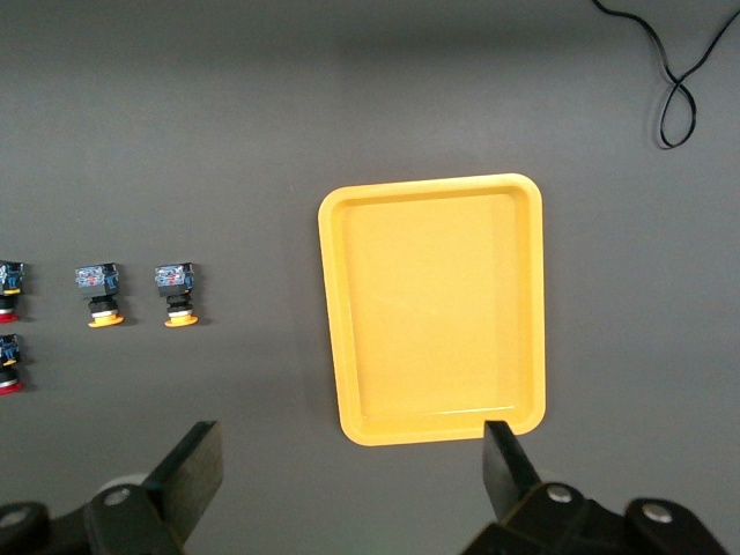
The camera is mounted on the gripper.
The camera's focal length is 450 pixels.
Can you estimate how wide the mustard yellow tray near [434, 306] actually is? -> About 26.5 cm, judging by the image.
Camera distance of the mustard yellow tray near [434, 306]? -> Depth: 57.9 cm.
